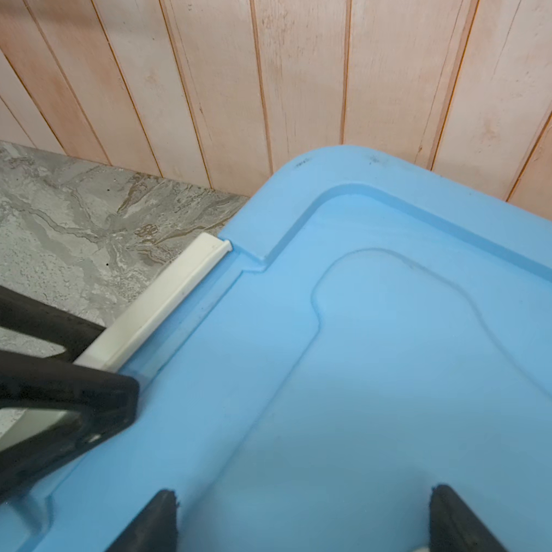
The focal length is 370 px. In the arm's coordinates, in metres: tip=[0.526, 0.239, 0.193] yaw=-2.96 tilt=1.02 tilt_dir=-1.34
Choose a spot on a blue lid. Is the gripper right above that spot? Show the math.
Blue lid: pixel (411, 339)
Spot straight below the gripper: (297, 509)
Error right in the image ≈ 0.037 m
Error up in the image ≈ 0.044 m
Image right, in the arm's axes = (cos(yaw), sin(yaw)) = (cos(-2.96), sin(-2.96)) = (-0.984, -0.181)
Image up, in the arm's axes = (-sin(yaw), cos(yaw)) = (0.181, -0.984)
Move = error right · image right + error up · image up = 0.037 · (-0.984, -0.181) + 0.044 · (0.181, -0.984) = (-0.028, -0.050) m
Target = tip + move = (0.526, 0.239) + (-0.028, -0.050) = (0.498, 0.189) m
Length of the move = √((-0.028)² + (-0.050)²) = 0.057 m
Lined up (within 0.02 m)? 0.057 ≥ 0.02, so no
